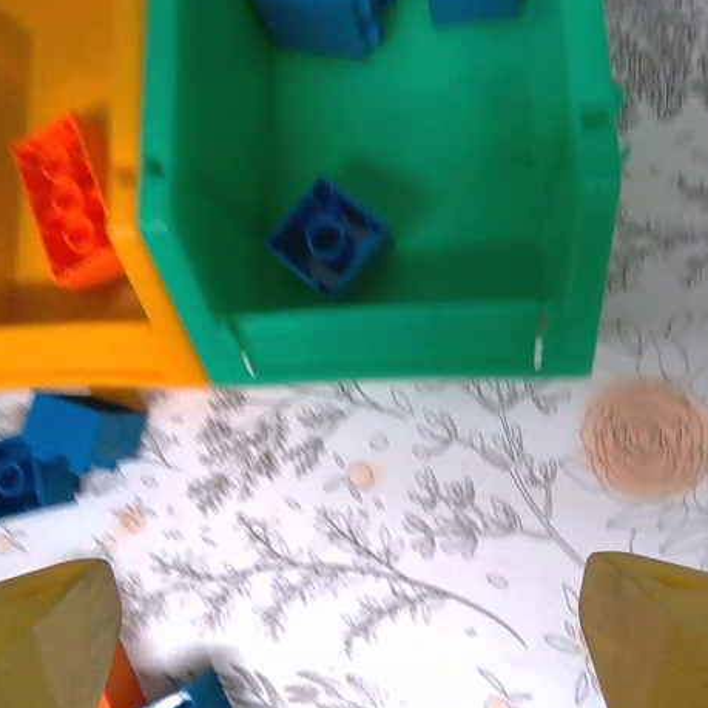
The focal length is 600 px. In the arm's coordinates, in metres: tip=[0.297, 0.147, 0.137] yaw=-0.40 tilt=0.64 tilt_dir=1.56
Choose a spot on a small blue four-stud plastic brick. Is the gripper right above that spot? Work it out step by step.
Small blue four-stud plastic brick: pixel (329, 239)
Where the gripper would land: (441, 505)
Offset right in the picture: about -0.032 m
Offset up in the picture: about 0.091 m
Picture right, in the arm's axes = (cos(yaw), sin(yaw)) = (cos(-0.40), sin(-0.40)) = (0.921, -0.389)
Picture up, in the arm's axes = (-sin(yaw), cos(yaw)) = (0.389, 0.921)
Move = offset right * picture right + offset up * picture up = -0.032 * (0.921, -0.389) + 0.091 * (0.389, 0.921) = (0.006, 0.096) m
Target = tip + move = (0.297, 0.147) + (0.006, 0.096) = (0.303, 0.243) m
Length of the move = sqrt(0.006^2 + 0.096^2) = 0.096 m
Lined up (within 0.02 m)? 0.096 >= 0.02, so no
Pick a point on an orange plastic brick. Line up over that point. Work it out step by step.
Orange plastic brick: pixel (65, 193)
Where the gripper would land: (441, 505)
Offset right in the picture: about -0.140 m
Offset up in the picture: about 0.121 m
Picture right, in the arm's axes = (cos(yaw), sin(yaw)) = (cos(-0.40), sin(-0.40)) = (0.921, -0.389)
Picture up, in the arm's axes = (-sin(yaw), cos(yaw)) = (0.389, 0.921)
Move = offset right * picture right + offset up * picture up = -0.140 * (0.921, -0.389) + 0.121 * (0.389, 0.921) = (-0.082, 0.166) m
Target = tip + move = (0.297, 0.147) + (-0.082, 0.166) = (0.215, 0.313) m
Length of the move = sqrt((-0.082)^2 + 0.166^2) = 0.185 m
Lined up to begin with (within 0.02 m)? 0.185 >= 0.02, so no
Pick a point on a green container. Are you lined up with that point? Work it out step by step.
Green container: pixel (469, 134)
Where the gripper would land: (441, 505)
Offset right in the picture: about 0.017 m
Offset up in the picture: about 0.133 m
Picture right, in the arm's axes = (cos(yaw), sin(yaw)) = (cos(-0.40), sin(-0.40)) = (0.921, -0.389)
Picture up, in the arm's axes = (-sin(yaw), cos(yaw)) = (0.389, 0.921)
Move = offset right * picture right + offset up * picture up = 0.017 * (0.921, -0.389) + 0.133 * (0.389, 0.921) = (0.067, 0.116) m
Target = tip + move = (0.297, 0.147) + (0.067, 0.116) = (0.364, 0.263) m
Length of the move = sqrt(0.067^2 + 0.116^2) = 0.134 m
Lined up (within 0.02 m)? 0.134 >= 0.02, so no
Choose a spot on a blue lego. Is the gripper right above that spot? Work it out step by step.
Blue lego: pixel (326, 19)
Where the gripper would land: (441, 505)
Offset right in the picture: about -0.030 m
Offset up in the picture: about 0.171 m
Picture right, in the arm's axes = (cos(yaw), sin(yaw)) = (cos(-0.40), sin(-0.40)) = (0.921, -0.389)
Picture up, in the arm's axes = (-sin(yaw), cos(yaw)) = (0.389, 0.921)
Move = offset right * picture right + offset up * picture up = -0.030 * (0.921, -0.389) + 0.171 * (0.389, 0.921) = (0.039, 0.169) m
Target = tip + move = (0.297, 0.147) + (0.039, 0.169) = (0.336, 0.316) m
Length of the move = sqrt(0.039^2 + 0.169^2) = 0.173 m
Lined up (within 0.02 m)? 0.173 >= 0.02, so no
